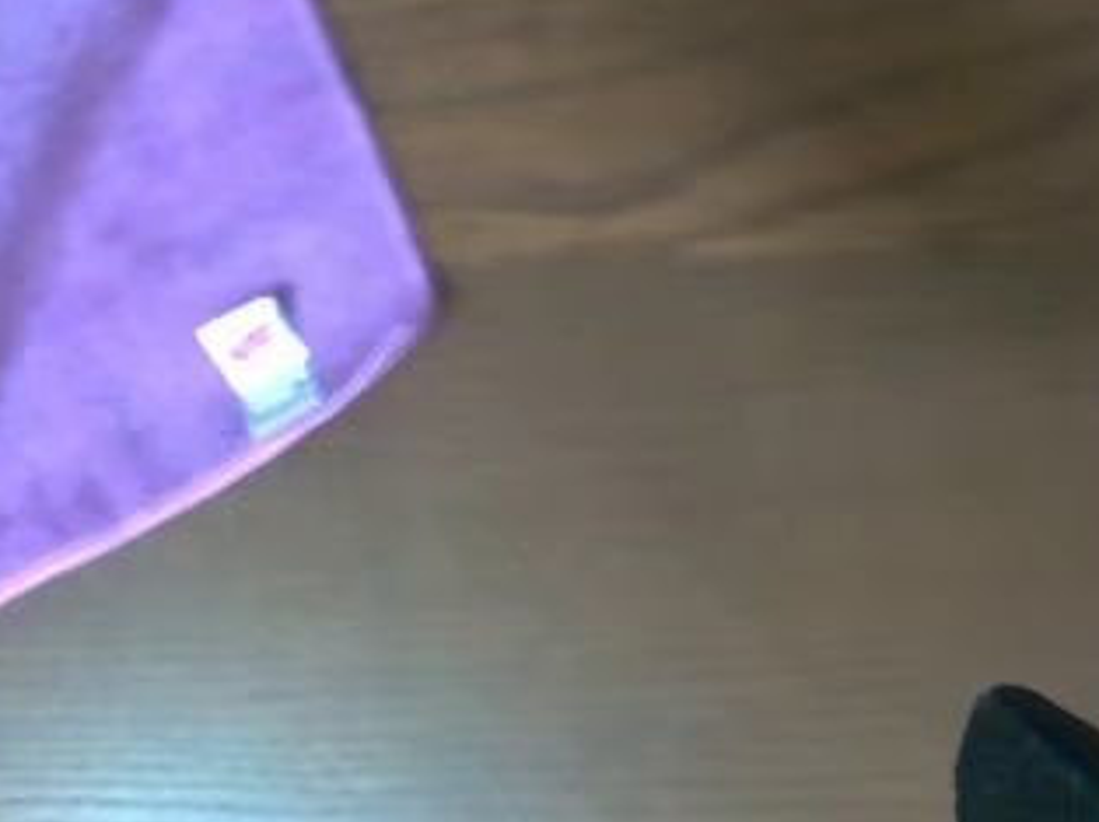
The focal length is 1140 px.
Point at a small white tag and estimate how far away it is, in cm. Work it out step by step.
Pixel: (250, 341)
Edges: (235, 311), (295, 418)
Apparent size = √((295 − 235)² + (418 − 311)²) = 123 px
Actual size ≈ 3.4 cm
Distance from the camera = focal length × actual size / apparent size = 1140 × 3.4 / 123 = 31.5 cm
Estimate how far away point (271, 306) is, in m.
0.308
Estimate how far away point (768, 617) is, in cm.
28.5
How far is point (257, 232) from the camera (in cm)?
31.1
